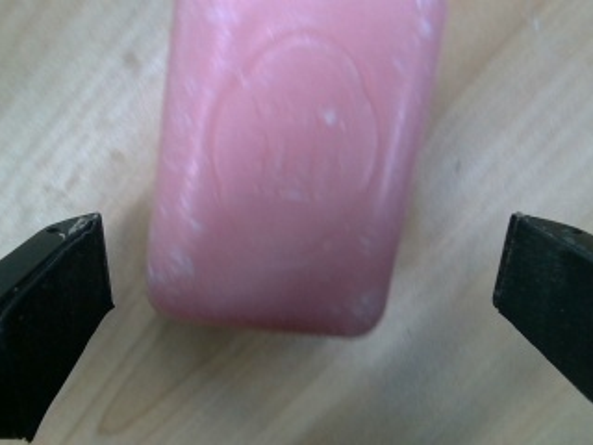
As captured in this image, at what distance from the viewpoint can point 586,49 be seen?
111 millimetres

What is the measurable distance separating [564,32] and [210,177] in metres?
0.100

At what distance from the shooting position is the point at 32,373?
6.0 centimetres

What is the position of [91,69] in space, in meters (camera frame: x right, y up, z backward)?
(-0.050, 0.037, -0.094)

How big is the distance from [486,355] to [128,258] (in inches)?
4.26

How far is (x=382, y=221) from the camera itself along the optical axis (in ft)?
0.265

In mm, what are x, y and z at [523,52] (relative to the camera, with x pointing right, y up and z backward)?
(58, 44, -109)

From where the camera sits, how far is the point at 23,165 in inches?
3.77

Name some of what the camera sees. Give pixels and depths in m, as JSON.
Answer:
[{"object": "pink soap bar", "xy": [293, 156], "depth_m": 0.076}]

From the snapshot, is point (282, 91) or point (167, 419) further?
point (167, 419)

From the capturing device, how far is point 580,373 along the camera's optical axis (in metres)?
0.075

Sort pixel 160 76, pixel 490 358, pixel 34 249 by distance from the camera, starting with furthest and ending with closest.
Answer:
pixel 490 358, pixel 160 76, pixel 34 249

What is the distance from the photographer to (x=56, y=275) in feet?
0.220

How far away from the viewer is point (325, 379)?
0.120 metres

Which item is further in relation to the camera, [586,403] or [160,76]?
[586,403]

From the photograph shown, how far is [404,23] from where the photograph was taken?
74 mm

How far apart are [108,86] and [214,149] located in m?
0.042

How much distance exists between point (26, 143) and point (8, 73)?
0.056 ft
